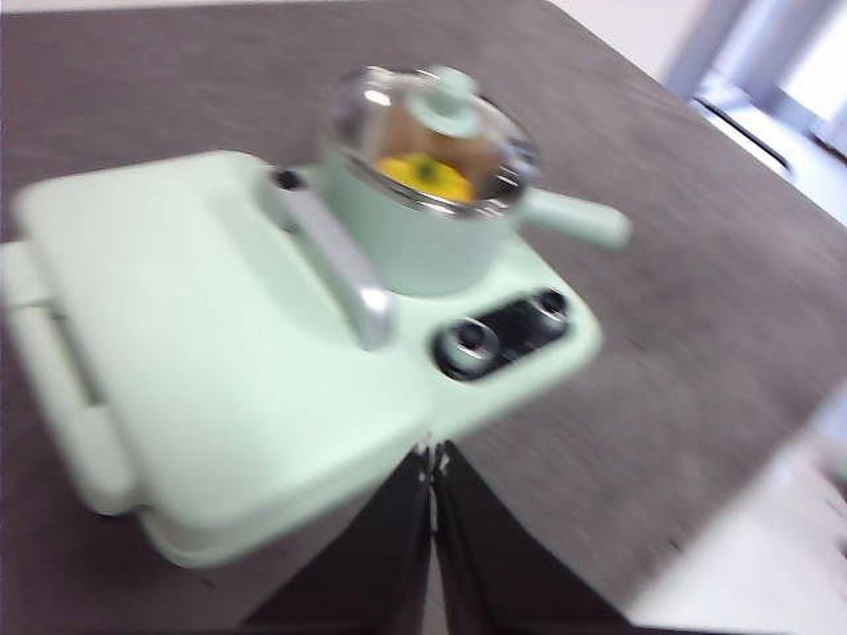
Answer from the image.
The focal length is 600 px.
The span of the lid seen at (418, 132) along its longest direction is 15.8 cm.
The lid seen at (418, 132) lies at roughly 43.6 cm from the camera.
